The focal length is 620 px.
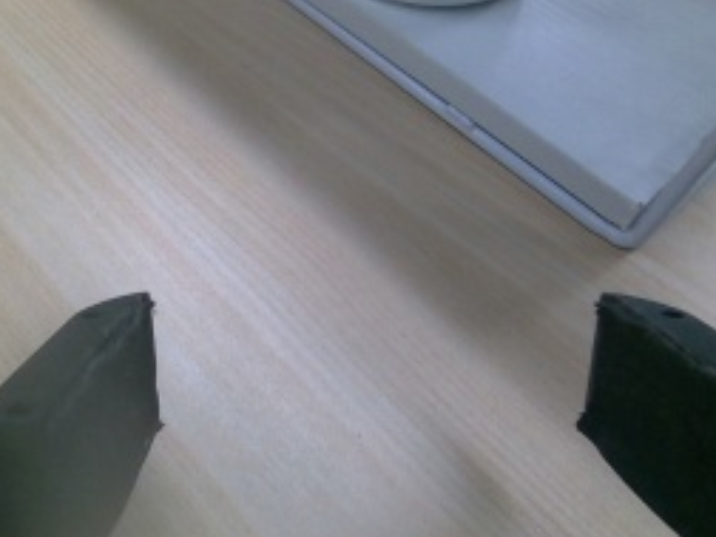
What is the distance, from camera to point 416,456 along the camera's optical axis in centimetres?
12.8

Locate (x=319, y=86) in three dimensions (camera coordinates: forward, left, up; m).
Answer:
(0.188, 0.012, 0.055)

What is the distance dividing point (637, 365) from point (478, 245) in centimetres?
7.6

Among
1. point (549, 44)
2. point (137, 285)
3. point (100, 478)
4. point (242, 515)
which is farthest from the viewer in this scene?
point (549, 44)

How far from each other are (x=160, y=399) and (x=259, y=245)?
0.045 meters

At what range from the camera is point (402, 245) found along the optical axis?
15.8cm

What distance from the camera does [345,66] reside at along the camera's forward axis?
0.640 feet

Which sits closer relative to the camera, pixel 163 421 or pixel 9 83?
pixel 163 421

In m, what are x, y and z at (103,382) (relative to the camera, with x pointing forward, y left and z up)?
(0.077, 0.033, -0.015)

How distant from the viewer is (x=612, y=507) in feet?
0.417

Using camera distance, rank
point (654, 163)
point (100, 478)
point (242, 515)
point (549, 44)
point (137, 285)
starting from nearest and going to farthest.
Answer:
point (100, 478), point (242, 515), point (137, 285), point (654, 163), point (549, 44)

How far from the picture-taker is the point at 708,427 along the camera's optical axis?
0.076 m

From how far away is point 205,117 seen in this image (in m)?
0.175

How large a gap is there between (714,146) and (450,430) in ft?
0.268

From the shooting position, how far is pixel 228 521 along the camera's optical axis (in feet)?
0.379

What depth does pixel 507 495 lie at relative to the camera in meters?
0.126

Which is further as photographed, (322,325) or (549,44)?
(549,44)

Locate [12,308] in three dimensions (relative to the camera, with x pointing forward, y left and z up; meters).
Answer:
(0.134, 0.078, -0.009)

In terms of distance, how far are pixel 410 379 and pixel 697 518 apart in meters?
0.067

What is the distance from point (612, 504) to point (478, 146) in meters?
0.101

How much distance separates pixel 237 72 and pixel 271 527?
5.21 inches

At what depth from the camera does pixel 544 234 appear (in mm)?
166

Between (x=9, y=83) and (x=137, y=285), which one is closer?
(x=137, y=285)
